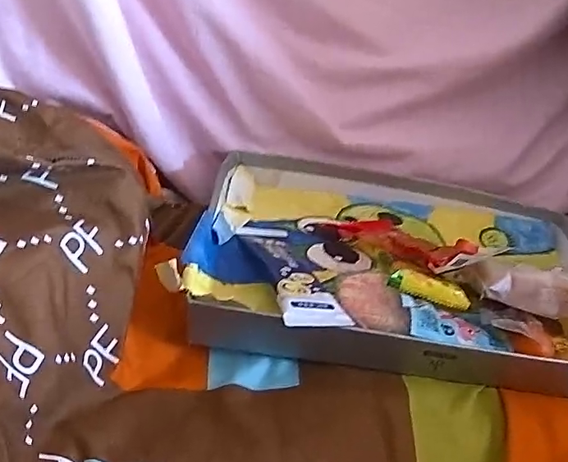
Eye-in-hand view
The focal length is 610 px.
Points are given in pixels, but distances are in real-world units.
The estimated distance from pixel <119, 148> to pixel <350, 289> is 21.4 cm.
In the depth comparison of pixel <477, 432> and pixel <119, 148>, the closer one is pixel <477, 432>.
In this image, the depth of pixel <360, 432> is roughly 35.5 cm.
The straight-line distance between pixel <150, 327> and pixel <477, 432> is 22.9 cm.
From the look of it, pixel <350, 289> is 43.9 cm from the camera.
